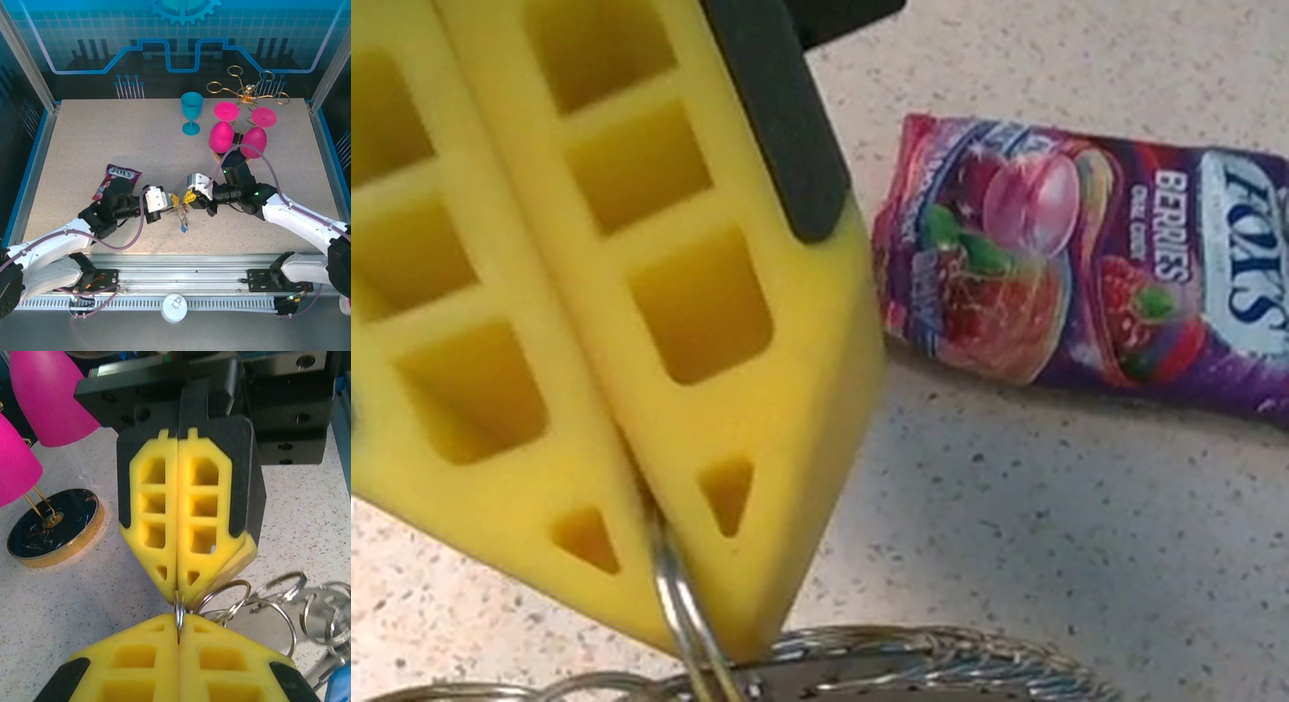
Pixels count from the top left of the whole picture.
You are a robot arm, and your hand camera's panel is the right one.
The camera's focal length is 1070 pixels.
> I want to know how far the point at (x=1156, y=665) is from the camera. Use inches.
11.3 inches, roughly.
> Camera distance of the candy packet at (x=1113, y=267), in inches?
Looks like 13.9 inches.
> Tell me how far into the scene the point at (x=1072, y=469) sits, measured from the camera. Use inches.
The point at (x=1072, y=469) sits about 13.1 inches away.
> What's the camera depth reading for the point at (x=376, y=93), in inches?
I'd say 3.6 inches.
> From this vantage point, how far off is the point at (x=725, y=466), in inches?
3.5 inches or so.
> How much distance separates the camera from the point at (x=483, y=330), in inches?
The point at (x=483, y=330) sits about 3.5 inches away.
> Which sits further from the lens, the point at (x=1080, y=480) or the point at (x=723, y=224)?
It's the point at (x=1080, y=480).
